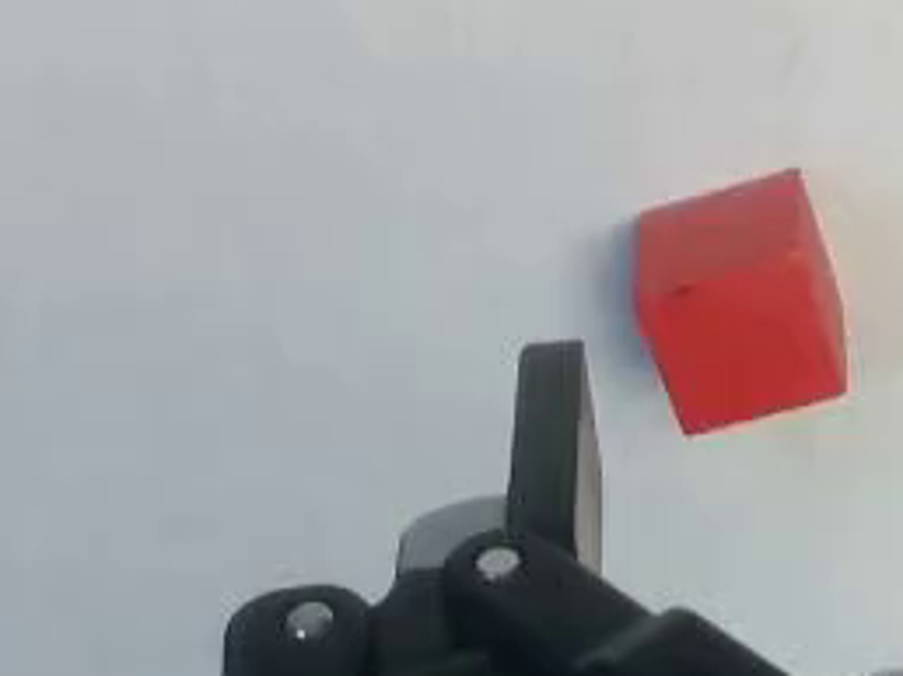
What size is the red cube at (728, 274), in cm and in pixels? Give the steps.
Actual size ≈ 6.7 cm
Endpoints: (706, 193), (769, 416)
Size in pixels = √((769 - 706)² + (416 - 193)²) = 232 px
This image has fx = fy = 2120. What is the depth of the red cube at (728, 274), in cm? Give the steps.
Distance from the camera = focal length · actual size / size in pixels = 2120 · 6.7 / 232 = 61.2 cm
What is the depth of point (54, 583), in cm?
72.0
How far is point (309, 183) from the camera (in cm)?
62.1
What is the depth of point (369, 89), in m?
0.601
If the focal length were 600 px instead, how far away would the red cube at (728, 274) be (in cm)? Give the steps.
Distance from the camera = focal length · actual size / size in pixels = 600 · 6.7 / 232 = 17.3 cm
